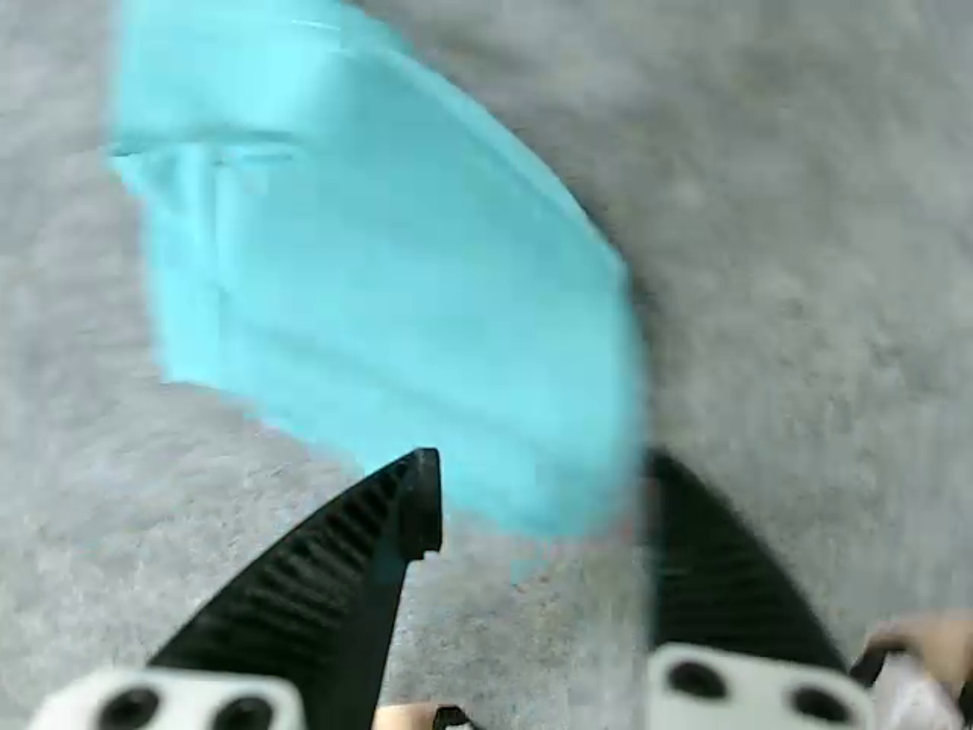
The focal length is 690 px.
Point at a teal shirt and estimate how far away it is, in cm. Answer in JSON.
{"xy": [382, 304], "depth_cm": 22.8}
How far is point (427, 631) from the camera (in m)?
0.264
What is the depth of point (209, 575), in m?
0.258
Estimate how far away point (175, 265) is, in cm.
23.2
